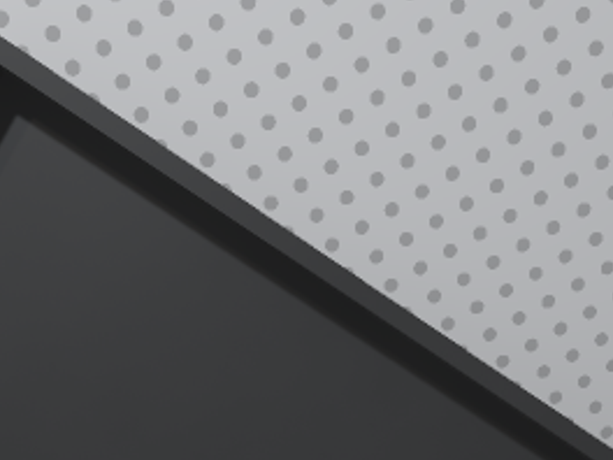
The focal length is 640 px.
lens-to-tray at x=233, y=437 distance: 7 inches
depth reading for the point at x=105, y=214: 7 inches
camera-to-point at x=94, y=217 distance: 7 inches
